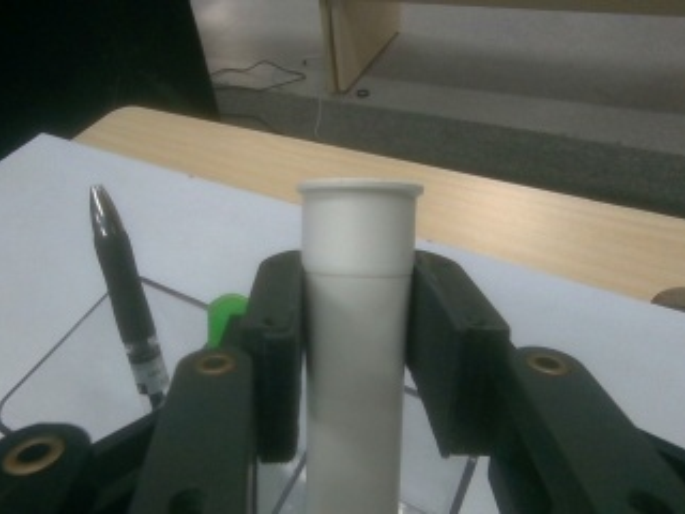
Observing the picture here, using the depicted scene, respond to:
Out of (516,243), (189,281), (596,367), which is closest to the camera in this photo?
(596,367)

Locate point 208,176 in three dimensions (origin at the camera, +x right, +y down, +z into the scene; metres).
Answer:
(-0.118, -0.071, 0.402)

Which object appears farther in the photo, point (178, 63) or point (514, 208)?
point (178, 63)

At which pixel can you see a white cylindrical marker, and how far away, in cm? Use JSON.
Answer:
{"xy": [358, 311], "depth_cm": 7.7}

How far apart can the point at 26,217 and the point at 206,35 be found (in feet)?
7.422

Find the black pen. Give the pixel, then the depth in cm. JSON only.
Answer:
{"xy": [125, 290], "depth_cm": 15.2}

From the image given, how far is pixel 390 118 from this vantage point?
1.630 m

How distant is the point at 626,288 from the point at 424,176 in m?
0.161

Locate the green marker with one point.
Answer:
(227, 311)

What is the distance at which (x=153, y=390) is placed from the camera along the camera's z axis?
0.165 metres

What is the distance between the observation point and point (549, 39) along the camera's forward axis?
1.923m

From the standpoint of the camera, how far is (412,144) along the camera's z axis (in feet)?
5.008

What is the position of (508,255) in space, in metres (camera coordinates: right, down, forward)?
(0.110, -0.001, 0.316)

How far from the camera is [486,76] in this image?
5.807ft

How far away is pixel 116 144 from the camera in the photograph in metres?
0.453

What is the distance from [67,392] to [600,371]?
23.3cm

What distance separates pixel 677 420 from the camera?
0.215m

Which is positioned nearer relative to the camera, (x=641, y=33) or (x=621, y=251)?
(x=621, y=251)

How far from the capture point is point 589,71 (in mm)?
1727

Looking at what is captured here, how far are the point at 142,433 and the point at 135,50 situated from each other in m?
1.168
